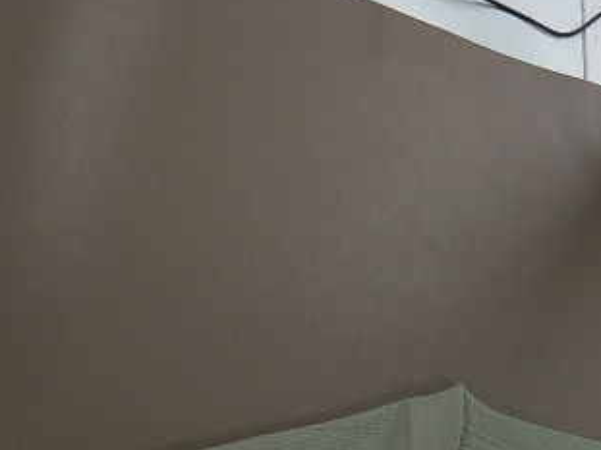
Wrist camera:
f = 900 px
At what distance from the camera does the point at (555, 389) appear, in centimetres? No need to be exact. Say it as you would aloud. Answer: Forty centimetres
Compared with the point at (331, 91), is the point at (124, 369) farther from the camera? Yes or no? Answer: No
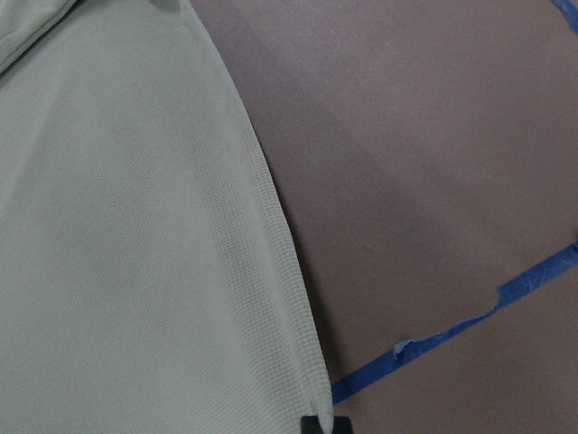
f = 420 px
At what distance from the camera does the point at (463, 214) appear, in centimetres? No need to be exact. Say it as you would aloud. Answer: Twenty-three centimetres
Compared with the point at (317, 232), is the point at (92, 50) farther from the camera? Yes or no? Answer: Yes
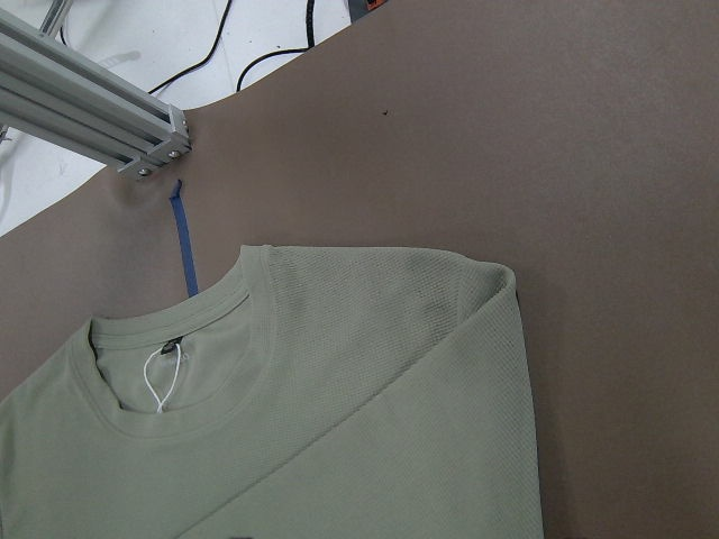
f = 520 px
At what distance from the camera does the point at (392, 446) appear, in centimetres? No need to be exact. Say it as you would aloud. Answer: Thirty-one centimetres
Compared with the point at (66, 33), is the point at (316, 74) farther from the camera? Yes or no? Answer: No
